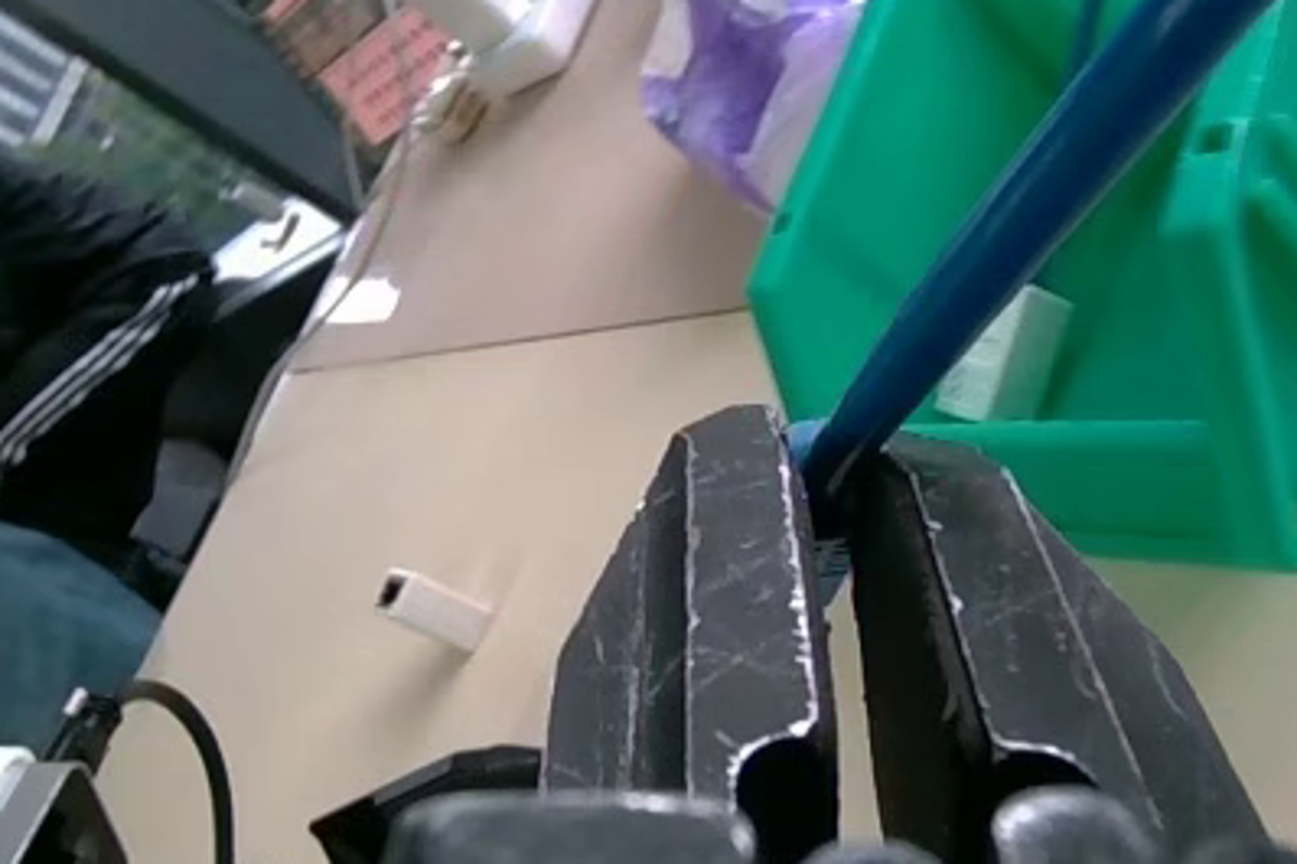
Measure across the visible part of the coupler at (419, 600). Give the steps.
Physical size ≈ 3.8 cm
Endpoints: (384, 583), (483, 631)
Apparent size = √((483 − 384)² + (631 − 583)²) = 110 px
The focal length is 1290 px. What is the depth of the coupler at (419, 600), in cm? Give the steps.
Distance = focal length × physical size ÷ apparent size = 1290 × 3.8 ÷ 110 = 44.6 cm
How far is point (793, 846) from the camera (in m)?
0.065
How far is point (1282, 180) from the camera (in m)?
0.225
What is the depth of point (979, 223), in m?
0.073
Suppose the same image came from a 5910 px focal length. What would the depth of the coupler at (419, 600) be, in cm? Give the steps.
Distance = focal length × physical size ÷ apparent size = 5910 × 3.8 ÷ 110 = 204.2 cm
